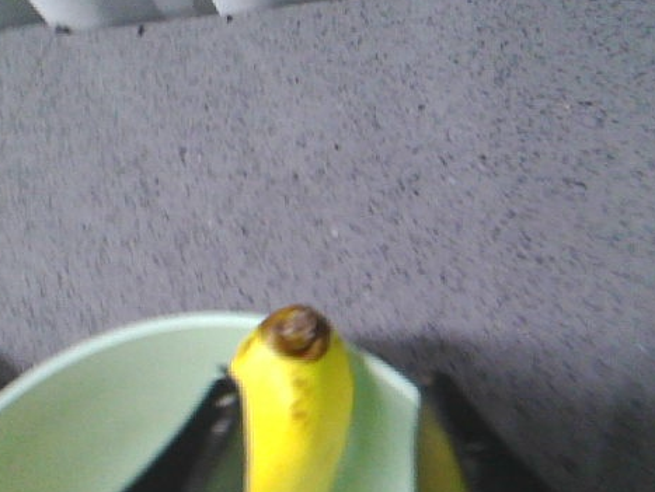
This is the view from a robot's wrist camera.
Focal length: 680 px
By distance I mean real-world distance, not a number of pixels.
1. Measure how far the point at (622, 260) and the point at (34, 157) are from each other.
33.1 cm
2. Measure how far the point at (588, 58) and the point at (255, 253) are from each other.
19.1 cm
3. Measure how far the point at (250, 332) and the point at (382, 255) are from each other.
12.3 cm
4. How far is the point at (34, 157) from me, looking through this camera?
41.5 cm
5. Which is further off, the point at (255, 253) or the point at (622, 260)?
The point at (255, 253)
